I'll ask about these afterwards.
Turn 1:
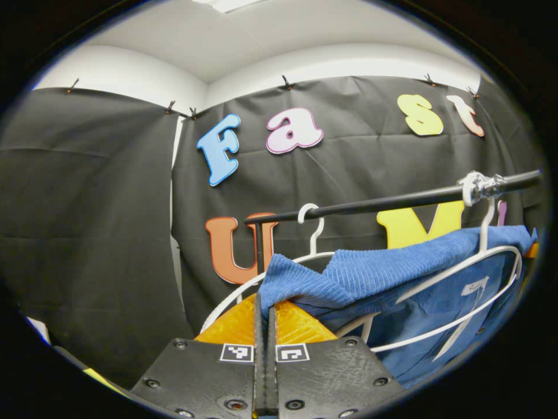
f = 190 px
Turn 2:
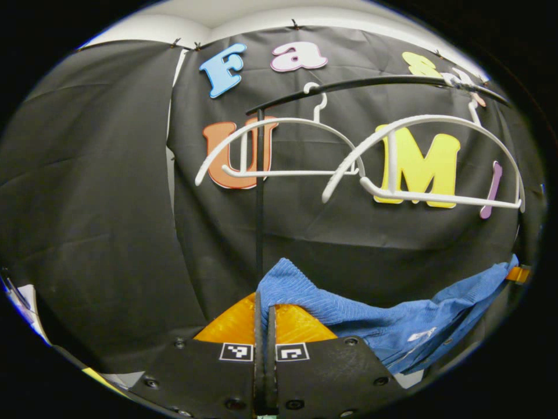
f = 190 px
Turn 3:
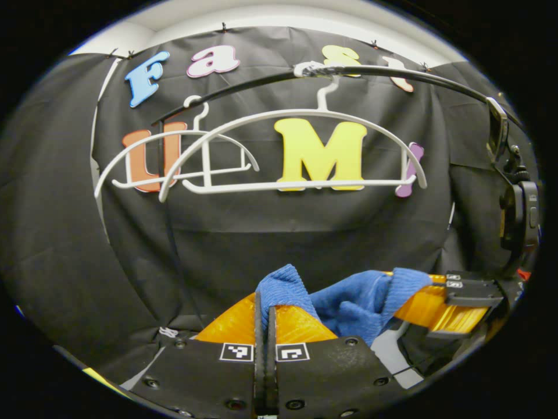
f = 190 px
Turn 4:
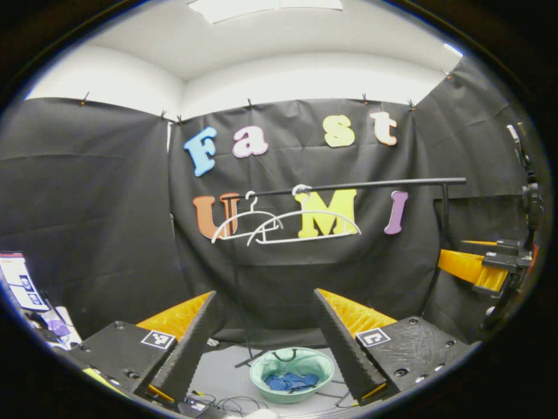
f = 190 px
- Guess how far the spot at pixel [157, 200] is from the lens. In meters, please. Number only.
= 0.883
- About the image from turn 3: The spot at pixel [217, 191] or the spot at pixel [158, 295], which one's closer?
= spot at pixel [217, 191]
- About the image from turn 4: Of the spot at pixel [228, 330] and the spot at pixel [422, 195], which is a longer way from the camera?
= spot at pixel [228, 330]
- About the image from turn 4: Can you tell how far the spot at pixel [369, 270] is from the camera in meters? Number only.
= 0.941
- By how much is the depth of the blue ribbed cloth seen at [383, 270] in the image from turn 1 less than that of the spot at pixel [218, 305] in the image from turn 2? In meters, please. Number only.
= 0.634
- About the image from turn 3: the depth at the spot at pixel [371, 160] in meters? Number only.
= 0.583
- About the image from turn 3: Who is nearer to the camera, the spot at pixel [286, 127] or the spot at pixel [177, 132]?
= spot at pixel [177, 132]
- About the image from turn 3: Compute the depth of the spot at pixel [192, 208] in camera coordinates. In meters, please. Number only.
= 0.552
